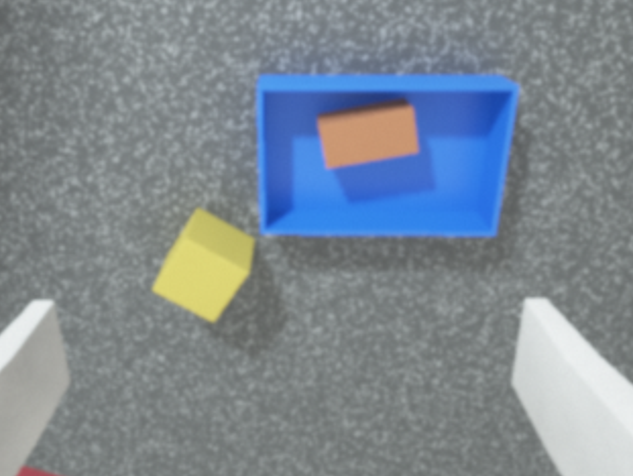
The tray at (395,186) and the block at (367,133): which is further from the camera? tray
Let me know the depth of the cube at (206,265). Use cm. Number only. 40.8
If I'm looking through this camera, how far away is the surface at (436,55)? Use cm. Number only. 39.0
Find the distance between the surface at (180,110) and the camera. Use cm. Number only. 40.3
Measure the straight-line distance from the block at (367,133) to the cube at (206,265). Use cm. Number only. 16.0
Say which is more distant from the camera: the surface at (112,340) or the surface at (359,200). surface at (112,340)
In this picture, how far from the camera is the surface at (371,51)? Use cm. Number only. 38.7
